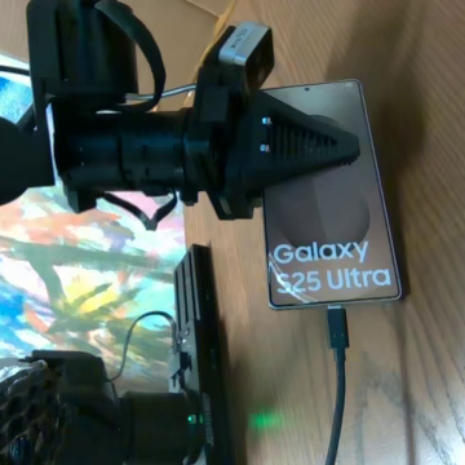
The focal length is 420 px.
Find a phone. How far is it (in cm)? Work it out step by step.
Pixel: (331, 253)
Edges: (263, 200), (381, 188)
Apparent size = √((381 − 263)² + (200 − 188)²) = 119 px
Actual size ≈ 7.3 cm
Depth = focal length × actual size ÷ apparent size = 420 × 7.3 ÷ 119 = 25.8 cm
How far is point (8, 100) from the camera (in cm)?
76.1
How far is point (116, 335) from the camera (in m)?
1.35
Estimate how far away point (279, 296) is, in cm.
24.6
